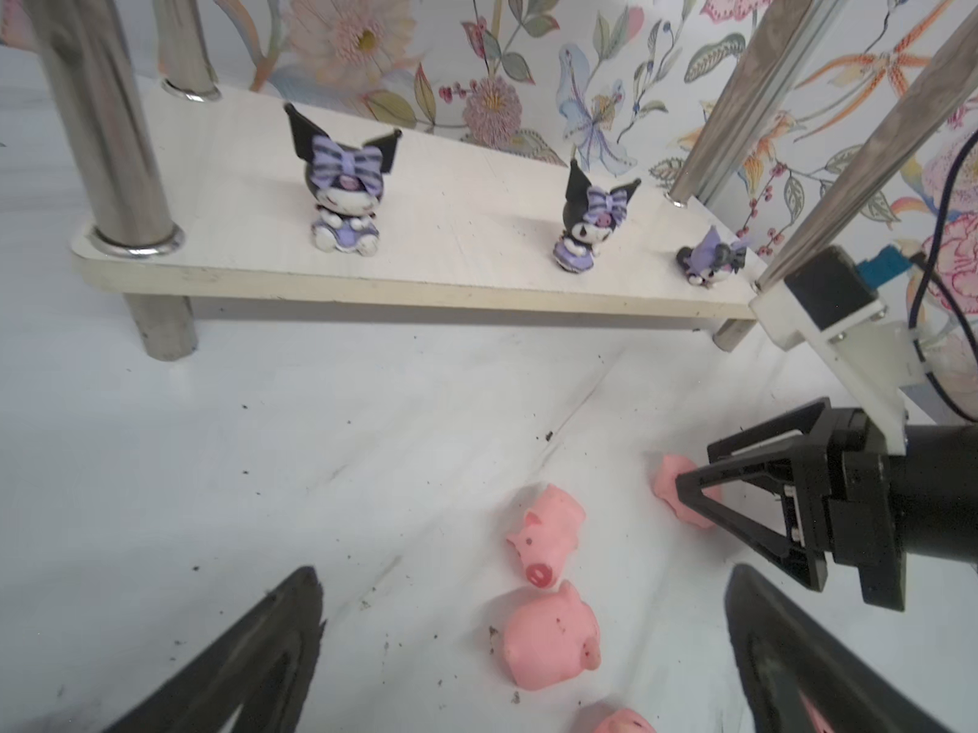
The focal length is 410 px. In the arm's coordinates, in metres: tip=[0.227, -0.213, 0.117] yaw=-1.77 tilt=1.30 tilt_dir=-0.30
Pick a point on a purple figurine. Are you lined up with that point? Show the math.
Purple figurine: at (716, 255)
Spot straight below the gripper: (425, 693)
Offset right in the image ~ 0.169 m
Offset up in the image ~ 0.251 m
Image right, in the arm's axes = (cos(yaw), sin(yaw)) = (cos(-1.77), sin(-1.77)) = (-0.198, -0.980)
Image up, in the arm's axes = (-sin(yaw), cos(yaw)) = (0.980, -0.198)
Move = offset right * image right + offset up * image up = 0.169 * (-0.198, -0.980) + 0.251 * (0.980, -0.198) = (0.213, -0.215) m
Goal = tip + move = (0.227, -0.213) + (0.213, -0.215) = (0.440, -0.428) m
Length of the move = sqrt(0.213**2 + (-0.215)**2) = 0.303 m
Lined up (within 0.02 m)? 0.303 >= 0.02, so no
